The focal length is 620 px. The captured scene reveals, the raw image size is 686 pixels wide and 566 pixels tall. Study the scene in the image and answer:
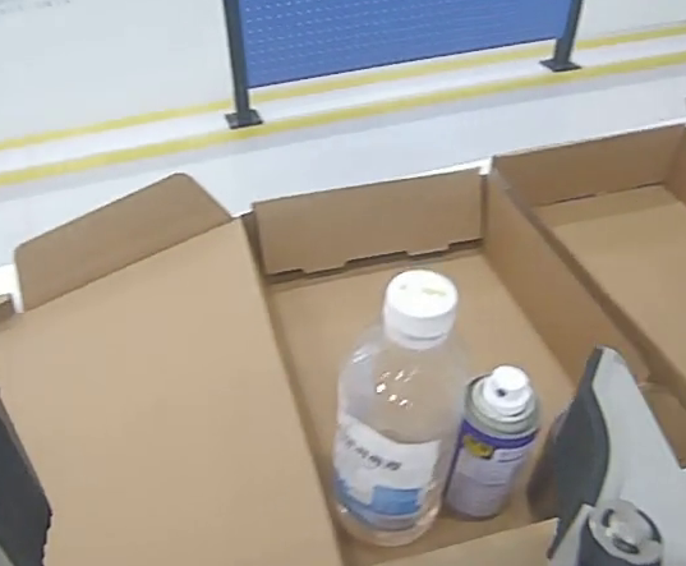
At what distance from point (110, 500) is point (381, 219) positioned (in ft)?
1.04

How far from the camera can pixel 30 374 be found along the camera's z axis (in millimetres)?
440

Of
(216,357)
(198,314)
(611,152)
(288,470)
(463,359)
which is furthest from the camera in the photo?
(611,152)

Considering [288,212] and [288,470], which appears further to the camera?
[288,212]

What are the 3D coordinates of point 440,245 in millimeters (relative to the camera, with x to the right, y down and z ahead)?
(87, -33, 566)

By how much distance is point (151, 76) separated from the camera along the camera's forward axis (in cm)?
232.9

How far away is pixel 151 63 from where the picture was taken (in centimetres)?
230.0

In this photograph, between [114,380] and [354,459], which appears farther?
[114,380]

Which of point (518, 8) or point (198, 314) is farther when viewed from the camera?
point (518, 8)

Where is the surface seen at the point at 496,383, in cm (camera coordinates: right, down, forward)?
(7.9, 5.2, 32.3)

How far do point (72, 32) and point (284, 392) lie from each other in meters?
2.21

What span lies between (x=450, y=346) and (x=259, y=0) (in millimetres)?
2297

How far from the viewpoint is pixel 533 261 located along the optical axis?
19.61 inches

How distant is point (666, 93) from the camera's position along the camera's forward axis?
2.54 meters

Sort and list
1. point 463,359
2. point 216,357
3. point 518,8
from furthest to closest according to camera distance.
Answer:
1. point 518,8
2. point 216,357
3. point 463,359

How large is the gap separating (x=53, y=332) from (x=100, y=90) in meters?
2.10

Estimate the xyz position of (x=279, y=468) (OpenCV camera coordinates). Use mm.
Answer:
(-35, 103, 334)

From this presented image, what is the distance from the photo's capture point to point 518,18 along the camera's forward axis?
267.3 cm

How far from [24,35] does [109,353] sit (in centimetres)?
211.9

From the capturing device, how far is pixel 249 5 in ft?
7.52

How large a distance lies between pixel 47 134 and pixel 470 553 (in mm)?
2466

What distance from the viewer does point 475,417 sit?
12.92 inches

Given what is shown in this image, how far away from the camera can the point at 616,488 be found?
0.10m
